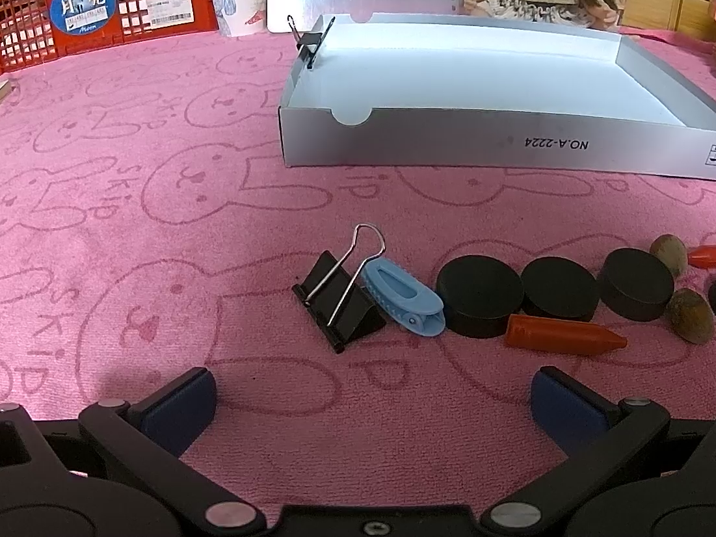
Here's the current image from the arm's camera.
In 'the black binder clip @ (x=340, y=303) is ___ the camera than the small binder clip @ (x=308, y=40)', which phrase, closer to or farther from, would make the sentence wrong?
a: closer to
b: farther from
Answer: b: farther from
The arm sets a ruler down so it separates the blue hair clip @ (x=406, y=300) from the orange crayon @ (x=565, y=335). Which side of the ruler is the blue hair clip @ (x=406, y=300) on in the image, right or left?
a: right
b: left
Answer: b: left
A hand reaching in from which edge of the photo is less likely to knock the grey cardboard tray @ (x=510, y=147), left or right?
a: left
b: right
Answer: a: left
If the wrist camera rolled 180 degrees about its lens axis, on which side of the orange crayon @ (x=565, y=335) would the blue hair clip @ (x=406, y=300) appear, left or right?
a: right
b: left
Answer: a: right
Suppose someone insists the small binder clip @ (x=308, y=40) is not farther from the camera than the black binder clip @ (x=340, y=303). Are they wrong or right?
a: wrong
b: right
Answer: a: wrong
